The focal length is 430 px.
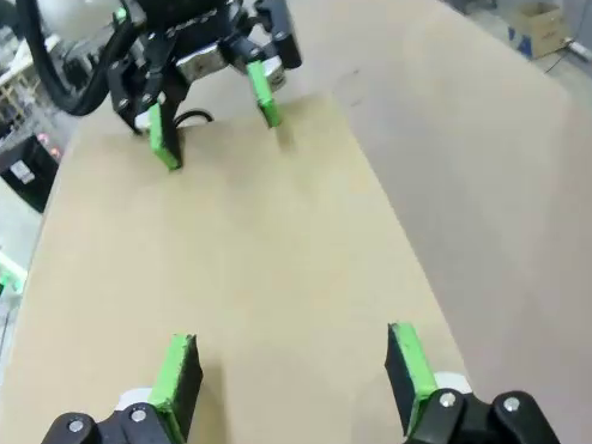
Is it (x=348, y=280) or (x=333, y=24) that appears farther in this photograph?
(x=333, y=24)

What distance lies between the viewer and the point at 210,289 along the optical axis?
18.6cm

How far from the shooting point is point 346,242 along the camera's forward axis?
18.7 cm

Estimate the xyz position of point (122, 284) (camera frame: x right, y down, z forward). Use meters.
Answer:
(-0.088, 0.032, 0.205)

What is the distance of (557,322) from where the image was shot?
219mm

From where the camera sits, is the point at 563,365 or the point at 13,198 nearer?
the point at 563,365

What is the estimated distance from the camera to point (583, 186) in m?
0.271

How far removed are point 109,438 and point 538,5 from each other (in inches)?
84.55

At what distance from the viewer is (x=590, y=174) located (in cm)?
27.5

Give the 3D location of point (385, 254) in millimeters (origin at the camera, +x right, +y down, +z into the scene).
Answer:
(38, 14, 178)

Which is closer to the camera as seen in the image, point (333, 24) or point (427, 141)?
point (427, 141)

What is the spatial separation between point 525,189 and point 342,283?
196 millimetres

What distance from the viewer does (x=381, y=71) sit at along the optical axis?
17.56 inches

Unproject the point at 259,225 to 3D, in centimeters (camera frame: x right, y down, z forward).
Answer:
(-1.8, 0.2, 20.8)

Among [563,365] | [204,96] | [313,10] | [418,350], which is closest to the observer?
[418,350]

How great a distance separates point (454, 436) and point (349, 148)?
0.171 metres

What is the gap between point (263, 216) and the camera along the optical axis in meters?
0.213

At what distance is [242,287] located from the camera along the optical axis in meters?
0.182

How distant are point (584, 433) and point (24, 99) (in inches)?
89.25

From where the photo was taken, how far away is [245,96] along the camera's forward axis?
0.504 m

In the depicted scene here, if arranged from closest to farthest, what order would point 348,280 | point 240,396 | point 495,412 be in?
point 495,412 < point 240,396 < point 348,280

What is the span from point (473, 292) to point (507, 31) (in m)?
1.945

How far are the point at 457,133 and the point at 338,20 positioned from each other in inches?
12.42
